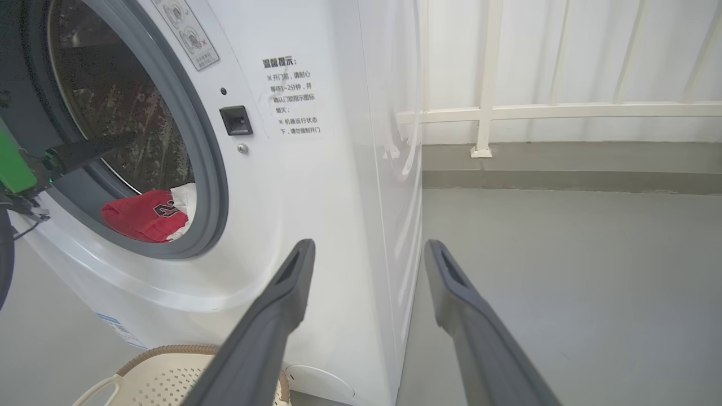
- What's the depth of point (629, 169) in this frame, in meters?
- approximately 0.802 meters
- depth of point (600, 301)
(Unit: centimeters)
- approximately 52.0 centimeters
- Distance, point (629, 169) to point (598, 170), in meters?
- approximately 0.091 meters
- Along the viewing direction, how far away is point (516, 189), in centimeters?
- approximately 91.2 centimeters
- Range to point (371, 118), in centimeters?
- approximately 20.2 centimeters
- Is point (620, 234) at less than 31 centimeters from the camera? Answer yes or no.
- no
